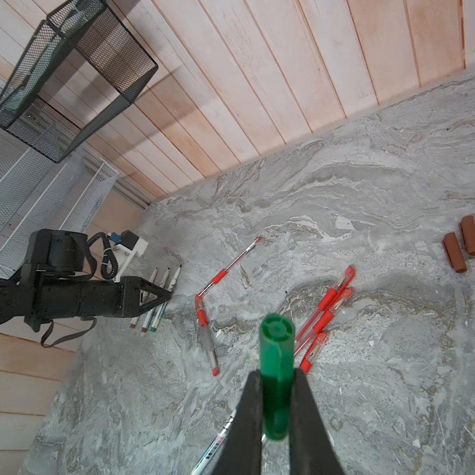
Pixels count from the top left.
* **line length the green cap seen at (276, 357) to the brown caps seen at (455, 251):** 28 centimetres
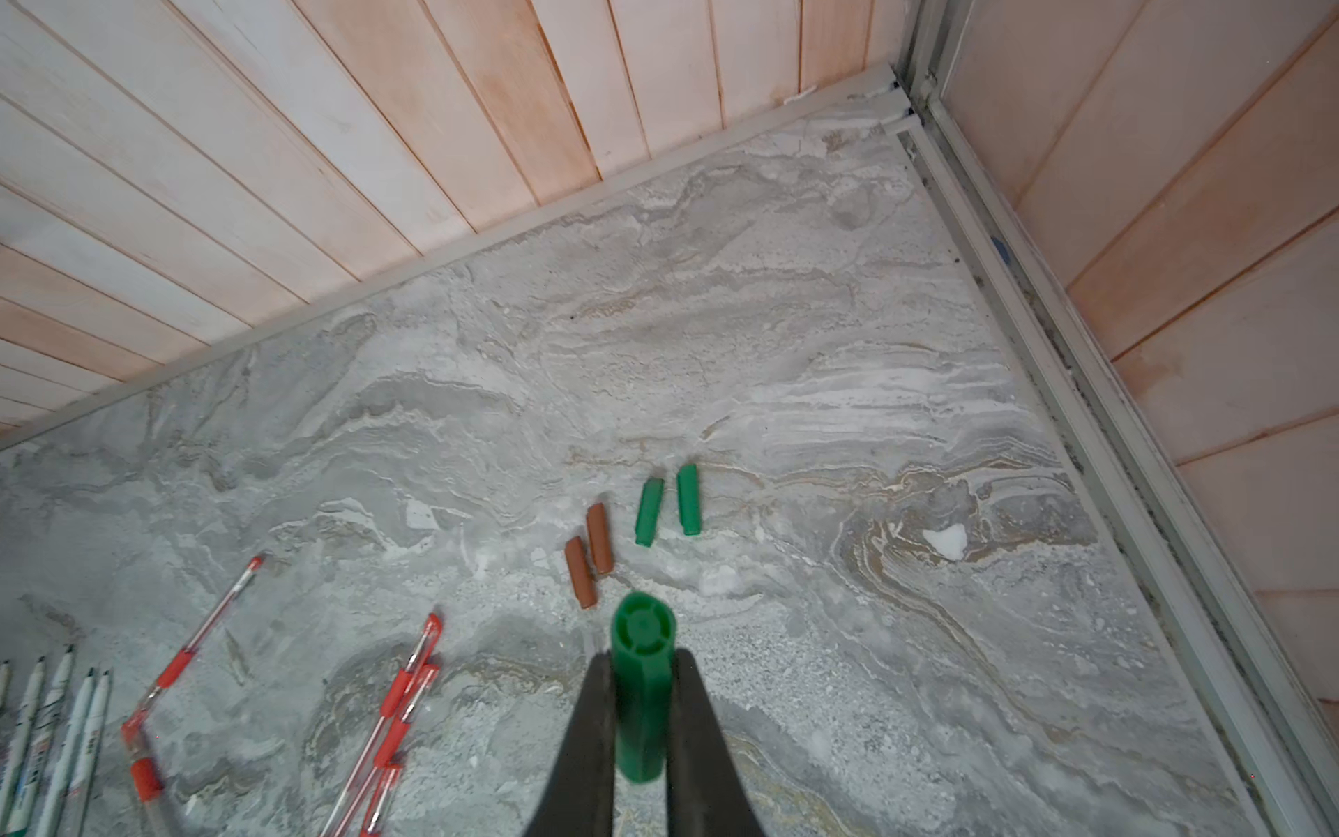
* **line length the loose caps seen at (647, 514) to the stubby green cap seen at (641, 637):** 22 centimetres
